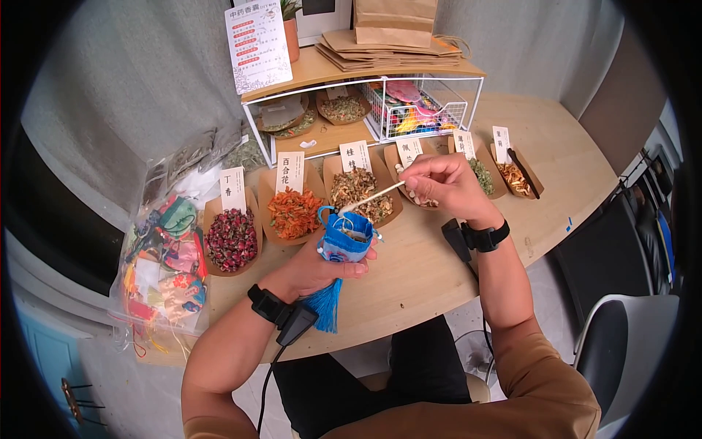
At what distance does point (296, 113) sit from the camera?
1.382 feet

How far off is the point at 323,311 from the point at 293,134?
36.6 centimetres

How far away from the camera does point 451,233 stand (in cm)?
31.4

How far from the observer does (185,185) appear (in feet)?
1.439

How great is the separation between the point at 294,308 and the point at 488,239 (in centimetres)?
28.7

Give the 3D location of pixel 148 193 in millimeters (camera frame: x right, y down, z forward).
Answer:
(-506, -62, 397)

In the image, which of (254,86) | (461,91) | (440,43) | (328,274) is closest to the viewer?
(328,274)

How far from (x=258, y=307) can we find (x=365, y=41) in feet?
1.600

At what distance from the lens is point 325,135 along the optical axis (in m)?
0.474

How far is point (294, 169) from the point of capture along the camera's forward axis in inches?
16.81

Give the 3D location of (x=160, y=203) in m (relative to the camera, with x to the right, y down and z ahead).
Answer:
(-0.477, -0.038, 0.421)

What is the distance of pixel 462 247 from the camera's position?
0.315 m

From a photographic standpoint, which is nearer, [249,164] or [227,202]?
[227,202]

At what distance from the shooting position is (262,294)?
27.6 cm

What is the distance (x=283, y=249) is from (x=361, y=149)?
245 mm

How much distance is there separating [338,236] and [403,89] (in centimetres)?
43.7

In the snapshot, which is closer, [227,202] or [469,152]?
[227,202]

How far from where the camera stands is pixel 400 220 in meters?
0.392

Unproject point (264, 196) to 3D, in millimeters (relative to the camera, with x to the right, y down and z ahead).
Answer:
(-156, -41, 400)

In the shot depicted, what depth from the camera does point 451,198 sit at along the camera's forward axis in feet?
0.810

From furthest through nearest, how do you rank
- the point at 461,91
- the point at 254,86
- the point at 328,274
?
1. the point at 461,91
2. the point at 254,86
3. the point at 328,274

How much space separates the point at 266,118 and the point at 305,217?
0.256 meters
